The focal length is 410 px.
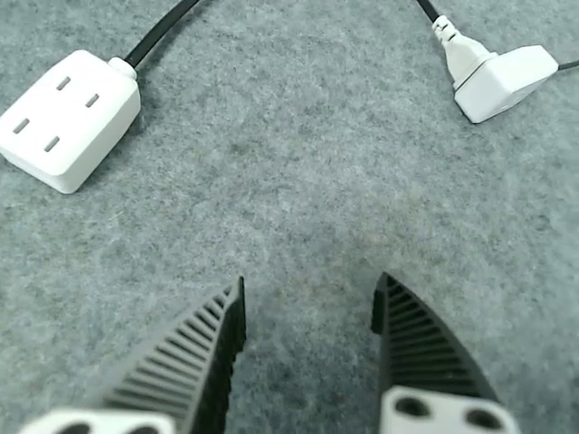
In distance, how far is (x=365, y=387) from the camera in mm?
150

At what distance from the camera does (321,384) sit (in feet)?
0.48

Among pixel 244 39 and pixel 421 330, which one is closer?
pixel 421 330

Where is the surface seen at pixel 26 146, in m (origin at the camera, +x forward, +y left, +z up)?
(0.127, 0.078, 0.021)

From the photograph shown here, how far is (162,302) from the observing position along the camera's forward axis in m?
0.14

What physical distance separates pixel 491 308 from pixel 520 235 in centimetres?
3.8

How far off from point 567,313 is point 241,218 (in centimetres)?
14.6

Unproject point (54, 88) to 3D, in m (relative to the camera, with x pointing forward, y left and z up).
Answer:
(0.133, 0.073, 0.041)

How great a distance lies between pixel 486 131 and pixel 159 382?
181 millimetres

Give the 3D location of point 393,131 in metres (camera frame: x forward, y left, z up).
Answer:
(0.182, -0.050, 0.037)

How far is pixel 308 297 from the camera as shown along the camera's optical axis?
15.3 cm

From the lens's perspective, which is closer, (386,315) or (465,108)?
(386,315)

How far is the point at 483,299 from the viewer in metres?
0.17

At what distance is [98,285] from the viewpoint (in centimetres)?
13.6

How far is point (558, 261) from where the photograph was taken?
7.21 inches

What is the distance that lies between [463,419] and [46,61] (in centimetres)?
17.1

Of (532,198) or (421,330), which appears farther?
(532,198)

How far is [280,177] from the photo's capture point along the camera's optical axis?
0.533 ft

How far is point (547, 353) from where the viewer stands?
0.17 meters

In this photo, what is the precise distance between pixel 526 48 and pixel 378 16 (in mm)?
68
